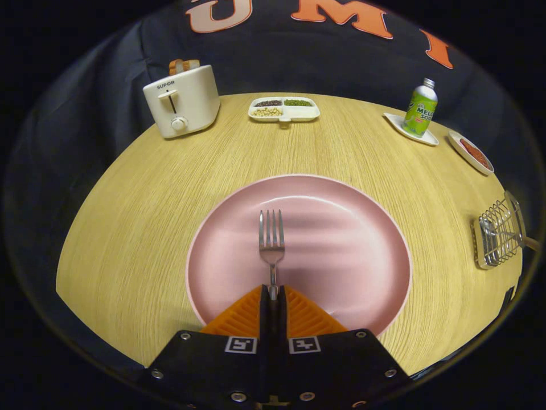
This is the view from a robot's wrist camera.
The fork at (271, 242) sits 182 millimetres from the camera.
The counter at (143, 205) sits 237 millimetres from the camera.
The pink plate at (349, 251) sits 177 millimetres from the camera.
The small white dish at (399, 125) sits 362 millimetres from the camera.
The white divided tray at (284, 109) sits 368 millimetres from the camera.
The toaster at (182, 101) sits 265 millimetres from the camera.
